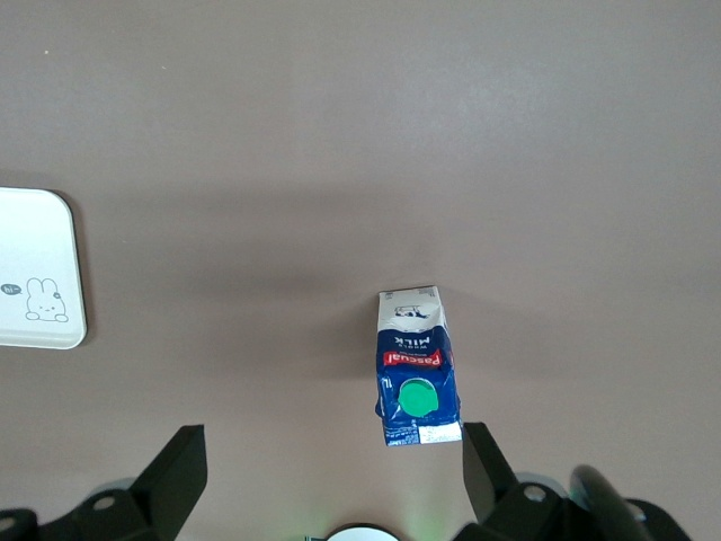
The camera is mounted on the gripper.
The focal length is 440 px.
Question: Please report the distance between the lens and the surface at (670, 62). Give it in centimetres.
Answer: approximately 47.2 cm

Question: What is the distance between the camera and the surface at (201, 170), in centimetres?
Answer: approximately 53.3 cm

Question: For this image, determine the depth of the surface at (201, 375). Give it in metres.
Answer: approximately 0.615 m

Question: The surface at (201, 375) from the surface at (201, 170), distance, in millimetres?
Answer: approximately 285 mm

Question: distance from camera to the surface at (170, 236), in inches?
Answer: approximately 22.0 in

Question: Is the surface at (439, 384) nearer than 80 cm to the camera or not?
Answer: yes

